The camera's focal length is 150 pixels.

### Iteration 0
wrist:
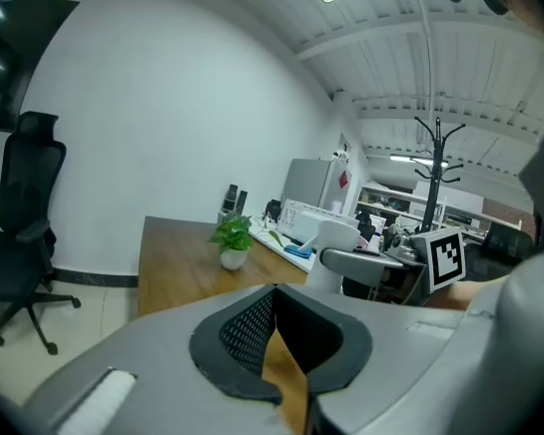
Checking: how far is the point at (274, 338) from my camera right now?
287 mm

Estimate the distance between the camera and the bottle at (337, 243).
185 mm

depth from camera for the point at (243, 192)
1245 mm

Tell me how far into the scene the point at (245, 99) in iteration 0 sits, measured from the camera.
1027 mm


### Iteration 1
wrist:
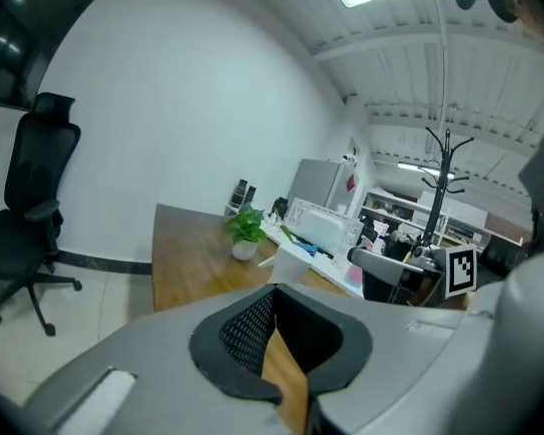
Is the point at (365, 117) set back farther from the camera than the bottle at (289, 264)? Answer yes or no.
yes

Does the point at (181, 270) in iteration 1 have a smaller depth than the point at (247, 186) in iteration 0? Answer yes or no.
yes

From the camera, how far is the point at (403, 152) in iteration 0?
2574 mm

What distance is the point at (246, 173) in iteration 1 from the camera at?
1250 mm

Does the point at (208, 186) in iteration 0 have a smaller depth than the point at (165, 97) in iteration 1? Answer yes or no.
no

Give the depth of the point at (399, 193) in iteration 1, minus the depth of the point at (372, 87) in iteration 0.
1789 mm

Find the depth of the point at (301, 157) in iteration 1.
1576 mm

